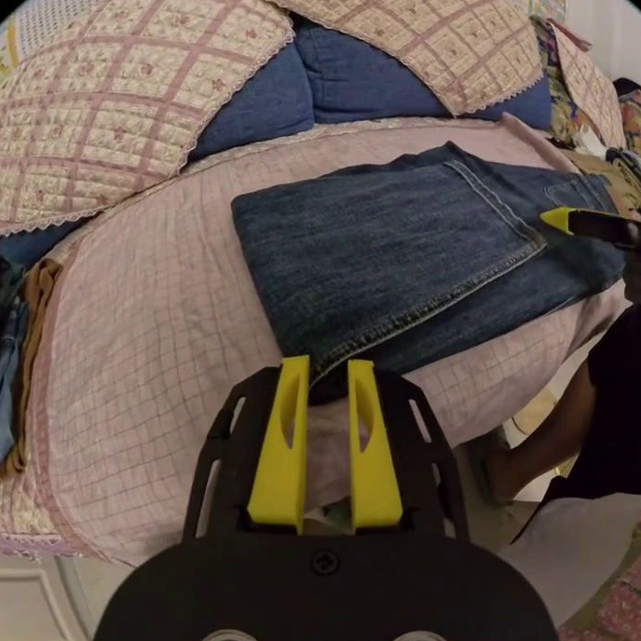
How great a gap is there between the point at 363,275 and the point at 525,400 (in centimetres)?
36.5

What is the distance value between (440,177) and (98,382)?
81.9 cm

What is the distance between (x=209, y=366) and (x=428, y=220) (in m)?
0.45

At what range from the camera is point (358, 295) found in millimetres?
347

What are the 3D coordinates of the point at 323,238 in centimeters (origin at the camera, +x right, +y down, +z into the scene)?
(0.5, -13.8, 43.5)

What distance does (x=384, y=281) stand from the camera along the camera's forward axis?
362 mm

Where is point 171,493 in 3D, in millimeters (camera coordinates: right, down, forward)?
(-201, 220, 263)

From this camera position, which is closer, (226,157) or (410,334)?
(410,334)

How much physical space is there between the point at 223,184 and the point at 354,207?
403 mm

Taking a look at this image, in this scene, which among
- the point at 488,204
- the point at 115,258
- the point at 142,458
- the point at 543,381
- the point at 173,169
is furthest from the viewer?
the point at 173,169

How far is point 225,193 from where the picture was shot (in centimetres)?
62.3

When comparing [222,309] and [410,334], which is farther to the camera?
[222,309]

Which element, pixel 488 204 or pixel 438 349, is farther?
pixel 488 204

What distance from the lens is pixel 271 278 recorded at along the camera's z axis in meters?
0.42

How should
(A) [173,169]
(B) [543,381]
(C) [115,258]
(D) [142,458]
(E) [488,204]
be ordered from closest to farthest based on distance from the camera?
(D) [142,458]
(B) [543,381]
(E) [488,204]
(C) [115,258]
(A) [173,169]

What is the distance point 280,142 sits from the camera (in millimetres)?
797

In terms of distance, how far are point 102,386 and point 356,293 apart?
17.83 inches

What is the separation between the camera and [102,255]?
0.57m

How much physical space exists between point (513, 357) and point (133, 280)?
74.1 centimetres

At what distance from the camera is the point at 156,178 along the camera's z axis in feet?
2.34

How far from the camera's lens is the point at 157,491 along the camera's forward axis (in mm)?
264

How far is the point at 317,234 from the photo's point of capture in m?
0.45

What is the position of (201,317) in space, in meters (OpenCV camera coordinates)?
(-0.197, -0.010, 0.411)
